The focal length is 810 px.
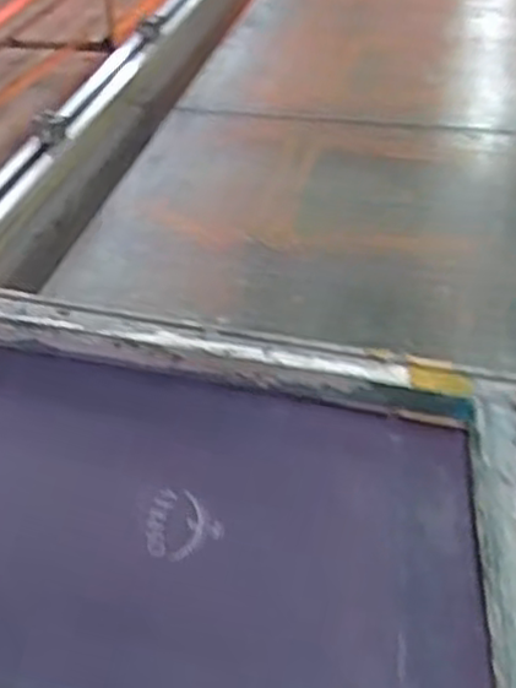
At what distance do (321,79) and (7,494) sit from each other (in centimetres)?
85.6

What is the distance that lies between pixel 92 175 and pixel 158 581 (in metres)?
0.622

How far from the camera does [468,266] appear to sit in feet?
2.728

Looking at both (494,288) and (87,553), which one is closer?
(87,553)

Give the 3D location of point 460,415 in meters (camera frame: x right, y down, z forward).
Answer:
(0.147, 0.056, 0.630)

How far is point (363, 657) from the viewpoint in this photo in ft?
1.490

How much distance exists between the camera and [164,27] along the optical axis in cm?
132.0

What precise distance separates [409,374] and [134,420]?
0.697 ft

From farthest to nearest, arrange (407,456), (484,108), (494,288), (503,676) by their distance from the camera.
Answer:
(484,108)
(494,288)
(407,456)
(503,676)

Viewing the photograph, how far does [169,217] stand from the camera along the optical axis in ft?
3.045

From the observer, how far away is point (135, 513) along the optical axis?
1.724 ft

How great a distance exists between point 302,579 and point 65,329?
28.2 centimetres

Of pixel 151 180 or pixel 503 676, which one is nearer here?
pixel 503 676

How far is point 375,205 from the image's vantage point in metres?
0.936

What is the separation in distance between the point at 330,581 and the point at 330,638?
3.9 centimetres

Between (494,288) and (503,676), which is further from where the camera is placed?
(494,288)

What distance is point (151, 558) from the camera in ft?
1.630

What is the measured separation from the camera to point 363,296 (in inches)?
30.77

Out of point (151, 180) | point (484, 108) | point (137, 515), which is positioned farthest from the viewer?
point (484, 108)

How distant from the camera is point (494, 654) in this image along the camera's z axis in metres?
0.464

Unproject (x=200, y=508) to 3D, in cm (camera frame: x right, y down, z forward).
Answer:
(-3.8, 11.0, 53.6)

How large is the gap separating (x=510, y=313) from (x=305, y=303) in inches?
6.98

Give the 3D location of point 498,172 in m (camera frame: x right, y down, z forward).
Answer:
(0.261, -0.183, 1.011)
